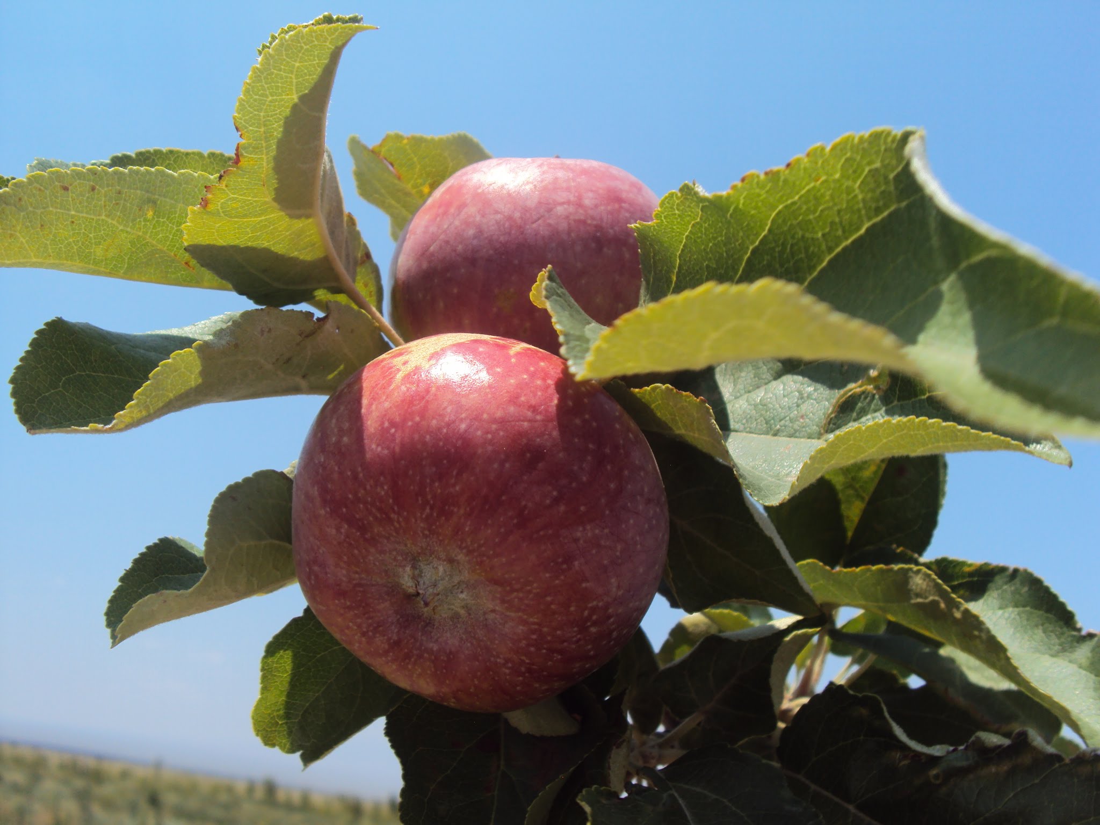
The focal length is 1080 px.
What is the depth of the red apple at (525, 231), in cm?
23.0
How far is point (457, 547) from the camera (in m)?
0.198
